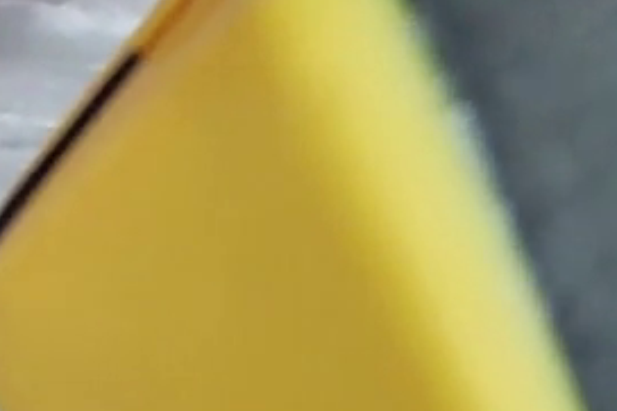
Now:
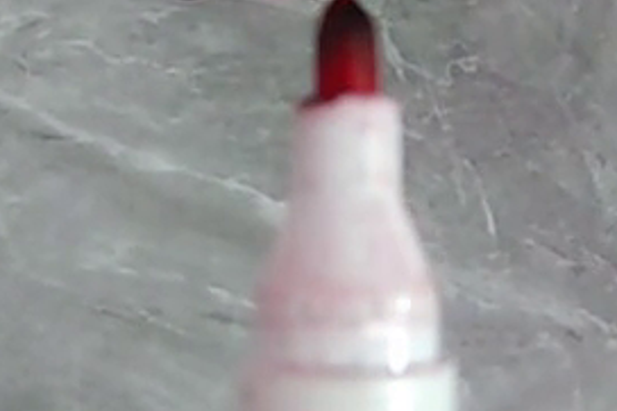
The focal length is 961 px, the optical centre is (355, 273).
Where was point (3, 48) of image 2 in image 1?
out of view
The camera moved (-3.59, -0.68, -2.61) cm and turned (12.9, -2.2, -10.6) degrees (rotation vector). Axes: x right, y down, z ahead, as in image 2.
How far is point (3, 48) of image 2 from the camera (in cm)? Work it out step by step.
In image 1: out of view, so can't triangulate
Depth by eye ≈ 23.3 cm
